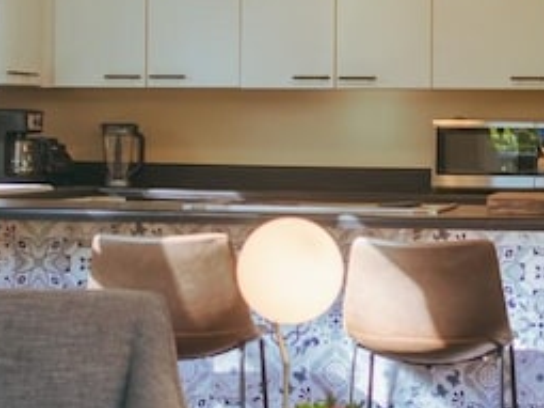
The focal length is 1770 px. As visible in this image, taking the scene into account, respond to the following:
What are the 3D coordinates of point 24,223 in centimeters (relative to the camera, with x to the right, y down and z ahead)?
(-73, 6, 529)

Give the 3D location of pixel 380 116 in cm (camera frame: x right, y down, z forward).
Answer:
(48, -38, 776)

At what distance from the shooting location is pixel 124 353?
11.8 ft

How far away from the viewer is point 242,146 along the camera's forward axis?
7.88 m

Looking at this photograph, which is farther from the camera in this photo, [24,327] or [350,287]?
[350,287]

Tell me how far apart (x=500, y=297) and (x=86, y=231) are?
137 cm

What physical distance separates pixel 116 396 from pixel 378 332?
1274 mm

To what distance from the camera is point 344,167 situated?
7783mm

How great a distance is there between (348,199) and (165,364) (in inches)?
155

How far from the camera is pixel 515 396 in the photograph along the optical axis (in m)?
4.90

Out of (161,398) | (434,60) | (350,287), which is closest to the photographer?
(161,398)

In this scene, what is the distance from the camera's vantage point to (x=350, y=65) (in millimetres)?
7410

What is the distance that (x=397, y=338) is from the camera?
4.68 m

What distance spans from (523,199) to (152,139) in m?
2.97

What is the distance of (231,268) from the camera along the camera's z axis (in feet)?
15.7

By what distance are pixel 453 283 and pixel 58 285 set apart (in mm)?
1325

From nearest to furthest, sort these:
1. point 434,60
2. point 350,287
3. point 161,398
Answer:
point 161,398 < point 350,287 < point 434,60

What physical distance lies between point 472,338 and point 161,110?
3.57 metres

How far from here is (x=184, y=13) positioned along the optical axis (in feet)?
24.7

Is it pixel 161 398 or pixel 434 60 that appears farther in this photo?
pixel 434 60

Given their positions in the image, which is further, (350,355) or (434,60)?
(434,60)

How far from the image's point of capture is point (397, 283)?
4659 millimetres

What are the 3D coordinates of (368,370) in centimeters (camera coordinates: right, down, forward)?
(28, 49, 521)
